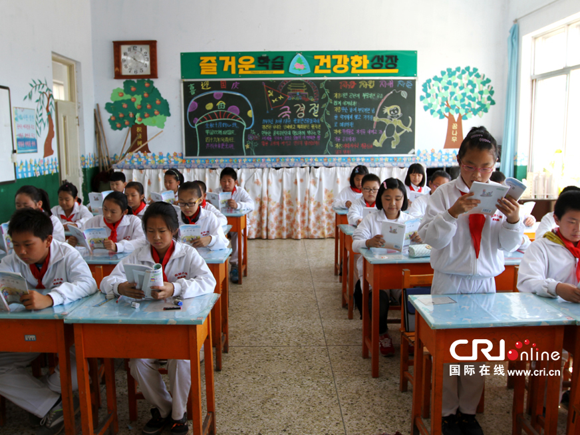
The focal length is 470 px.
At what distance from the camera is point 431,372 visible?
7.12ft

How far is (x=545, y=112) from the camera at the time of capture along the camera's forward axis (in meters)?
6.36

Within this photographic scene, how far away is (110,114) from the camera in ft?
22.9

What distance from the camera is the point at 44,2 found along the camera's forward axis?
548cm

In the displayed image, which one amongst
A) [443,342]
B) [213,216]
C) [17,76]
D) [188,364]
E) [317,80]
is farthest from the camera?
[317,80]

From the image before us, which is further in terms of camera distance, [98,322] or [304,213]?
[304,213]

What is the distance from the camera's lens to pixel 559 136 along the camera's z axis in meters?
6.04

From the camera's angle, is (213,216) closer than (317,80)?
Yes

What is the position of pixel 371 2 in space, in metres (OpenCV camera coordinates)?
(1.19, -3.12, 6.85)

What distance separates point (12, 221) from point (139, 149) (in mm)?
5019

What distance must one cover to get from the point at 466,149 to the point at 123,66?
20.3ft

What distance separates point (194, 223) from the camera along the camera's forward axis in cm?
363

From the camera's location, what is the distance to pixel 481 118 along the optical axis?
7.05 metres

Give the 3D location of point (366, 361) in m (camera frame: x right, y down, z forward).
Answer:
(0.49, 0.93, 3.05)

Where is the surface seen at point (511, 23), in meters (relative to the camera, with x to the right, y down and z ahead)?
(3.19, -2.79, 6.73)

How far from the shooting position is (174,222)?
2366mm

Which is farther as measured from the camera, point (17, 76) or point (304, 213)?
point (304, 213)

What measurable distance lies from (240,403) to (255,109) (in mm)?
5150

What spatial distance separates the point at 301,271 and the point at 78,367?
3.50m

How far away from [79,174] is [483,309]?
596 centimetres

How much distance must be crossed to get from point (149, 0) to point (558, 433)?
23.2 ft

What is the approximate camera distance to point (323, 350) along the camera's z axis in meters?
3.22

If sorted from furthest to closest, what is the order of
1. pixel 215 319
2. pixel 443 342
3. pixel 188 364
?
pixel 215 319 > pixel 188 364 > pixel 443 342
